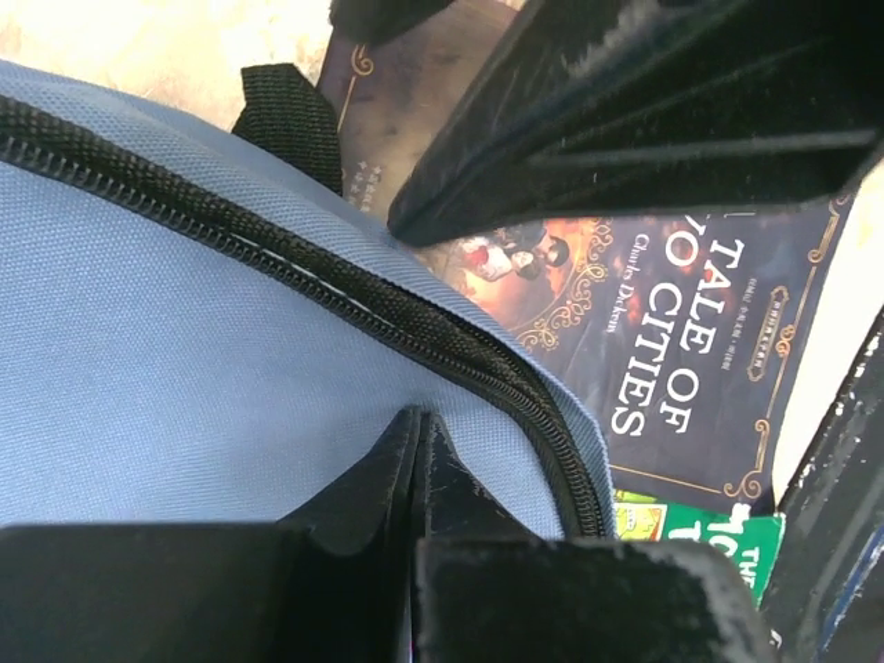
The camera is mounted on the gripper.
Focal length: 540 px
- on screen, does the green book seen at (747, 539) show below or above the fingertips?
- Below.
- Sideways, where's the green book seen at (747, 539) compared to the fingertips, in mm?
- 135 mm to the right.
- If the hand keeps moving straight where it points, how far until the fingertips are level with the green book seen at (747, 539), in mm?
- ~5 mm.
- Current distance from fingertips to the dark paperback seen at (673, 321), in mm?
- ~111 mm.
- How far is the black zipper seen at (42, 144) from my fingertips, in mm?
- ~101 mm.
